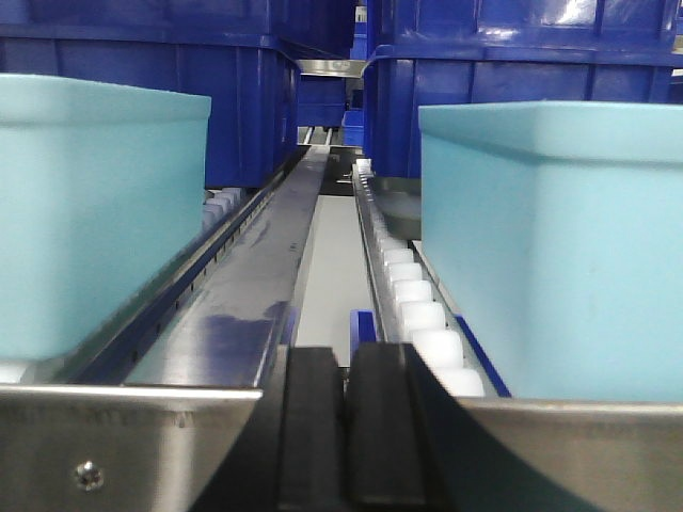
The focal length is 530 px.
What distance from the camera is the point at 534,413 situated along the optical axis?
0.573ft

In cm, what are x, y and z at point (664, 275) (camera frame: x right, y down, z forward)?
(11.4, 1.3, 18.7)

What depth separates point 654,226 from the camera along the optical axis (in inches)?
7.10

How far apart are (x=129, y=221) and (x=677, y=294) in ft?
0.804

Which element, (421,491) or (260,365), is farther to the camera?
(260,365)

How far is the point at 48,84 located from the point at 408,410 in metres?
0.175

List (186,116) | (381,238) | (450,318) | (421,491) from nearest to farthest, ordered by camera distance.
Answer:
(421,491)
(450,318)
(186,116)
(381,238)

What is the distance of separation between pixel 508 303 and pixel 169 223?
8.88 inches

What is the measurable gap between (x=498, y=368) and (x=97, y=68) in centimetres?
51.3

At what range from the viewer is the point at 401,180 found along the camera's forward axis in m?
0.646

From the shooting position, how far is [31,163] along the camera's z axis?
0.649 ft

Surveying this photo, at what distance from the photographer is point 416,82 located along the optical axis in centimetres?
61.2

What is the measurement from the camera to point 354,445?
8.1 cm

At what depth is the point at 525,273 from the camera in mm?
199

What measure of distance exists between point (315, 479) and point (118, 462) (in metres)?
0.122

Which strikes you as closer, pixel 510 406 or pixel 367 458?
pixel 367 458

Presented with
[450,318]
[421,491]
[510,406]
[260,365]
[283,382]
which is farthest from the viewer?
[450,318]

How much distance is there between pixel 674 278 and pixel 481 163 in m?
0.098

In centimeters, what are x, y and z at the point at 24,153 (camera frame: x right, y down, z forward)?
(-11.6, -3.1, 19.6)

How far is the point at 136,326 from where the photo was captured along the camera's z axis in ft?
0.889

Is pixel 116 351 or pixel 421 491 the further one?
pixel 116 351

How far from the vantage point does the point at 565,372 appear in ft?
0.627

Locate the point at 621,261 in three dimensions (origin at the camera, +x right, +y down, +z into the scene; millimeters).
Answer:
(96, 8, 182)
